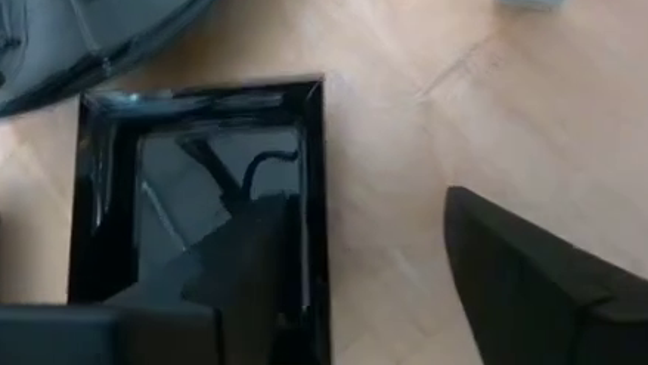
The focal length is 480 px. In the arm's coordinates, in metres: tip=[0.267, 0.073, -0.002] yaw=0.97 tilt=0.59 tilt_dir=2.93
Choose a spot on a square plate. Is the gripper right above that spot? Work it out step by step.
Square plate: pixel (202, 219)
Going straight down, the gripper lands at: (364, 206)
Gap right in the image ~ -0.038 m
Gap up in the image ~ -0.003 m
Image right, in the arm's axes = (cos(yaw), sin(yaw)) = (cos(0.97), sin(0.97)) = (0.565, 0.825)
Image up, in the arm's axes = (-sin(yaw), cos(yaw)) = (-0.825, 0.565)
Move = gap right * image right + gap up * image up = -0.038 * (0.565, 0.825) + (-0.003) * (-0.825, 0.565) = (-0.019, -0.033) m
Target = tip + move = (0.267, 0.073) + (-0.019, -0.033) = (0.248, 0.040) m
Distance to move = sqrt((-0.019)**2 + (-0.033)**2) = 0.038 m
Lined up (within 0.02 m)? 0.038 >= 0.02, so no
